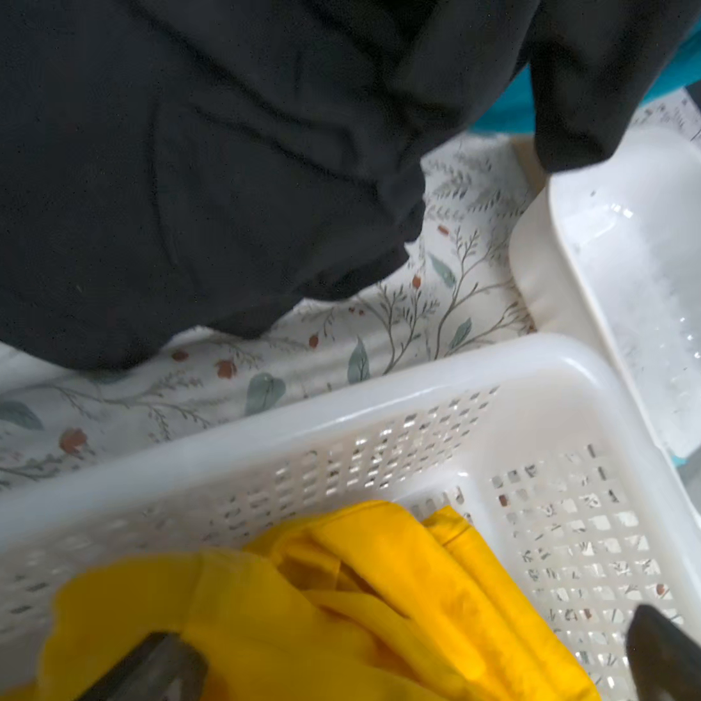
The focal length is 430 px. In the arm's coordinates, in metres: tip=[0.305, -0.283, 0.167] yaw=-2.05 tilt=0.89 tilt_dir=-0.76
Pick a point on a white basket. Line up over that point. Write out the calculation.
White basket: pixel (510, 433)
Spot straight below the gripper: (322, 591)
Offset right in the image ≈ 0.082 m
Offset up in the image ≈ 0.072 m
Image right, in the arm's axes = (cos(yaw), sin(yaw)) = (cos(-2.05), sin(-2.05)) = (-0.461, -0.887)
Image up, in the arm's axes = (-sin(yaw), cos(yaw)) = (0.887, -0.461)
Move = offset right · image right + offset up · image up = 0.082 · (-0.461, -0.887) + 0.072 · (0.887, -0.461) = (0.026, -0.106) m
Target = tip + move = (0.305, -0.283) + (0.026, -0.106) = (0.331, -0.389) m
Distance to move = √(0.026² + (-0.106)²) = 0.109 m
Lined up to begin with (within 0.02 m)? 0.109 ≥ 0.02, so no
